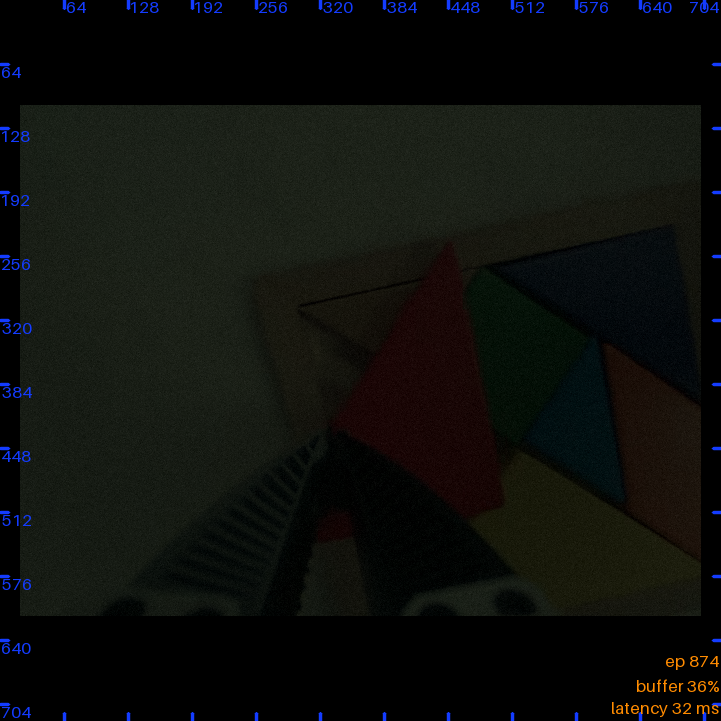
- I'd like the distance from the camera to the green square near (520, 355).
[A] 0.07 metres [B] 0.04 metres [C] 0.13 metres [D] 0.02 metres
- [C]
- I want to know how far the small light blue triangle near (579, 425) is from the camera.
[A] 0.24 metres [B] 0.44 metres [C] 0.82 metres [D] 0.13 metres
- [D]
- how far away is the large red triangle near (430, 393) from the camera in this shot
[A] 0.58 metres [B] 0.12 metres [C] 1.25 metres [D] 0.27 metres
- [B]
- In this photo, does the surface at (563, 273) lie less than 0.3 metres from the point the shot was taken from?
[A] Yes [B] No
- [A]
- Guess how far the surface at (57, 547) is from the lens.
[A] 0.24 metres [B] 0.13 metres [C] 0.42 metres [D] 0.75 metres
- [B]
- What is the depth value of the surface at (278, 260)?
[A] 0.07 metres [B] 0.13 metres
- [B]
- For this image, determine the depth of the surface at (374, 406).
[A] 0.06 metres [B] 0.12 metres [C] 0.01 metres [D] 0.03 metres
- [B]
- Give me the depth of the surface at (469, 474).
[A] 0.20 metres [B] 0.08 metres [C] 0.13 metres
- [C]
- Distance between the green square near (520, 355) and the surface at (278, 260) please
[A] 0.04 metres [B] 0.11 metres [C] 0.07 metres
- [C]
